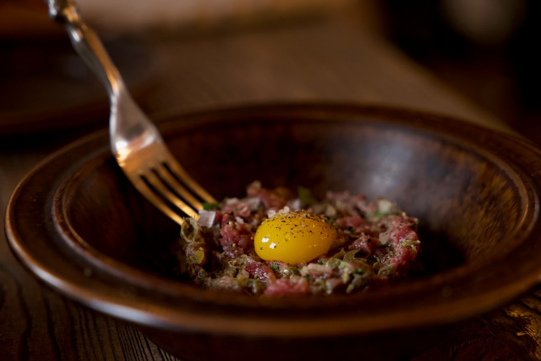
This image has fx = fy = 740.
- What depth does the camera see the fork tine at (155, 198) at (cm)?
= 32.1
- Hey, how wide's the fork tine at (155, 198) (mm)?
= 4
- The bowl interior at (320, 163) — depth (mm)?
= 348
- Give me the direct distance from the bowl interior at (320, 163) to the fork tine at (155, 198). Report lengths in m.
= 0.079
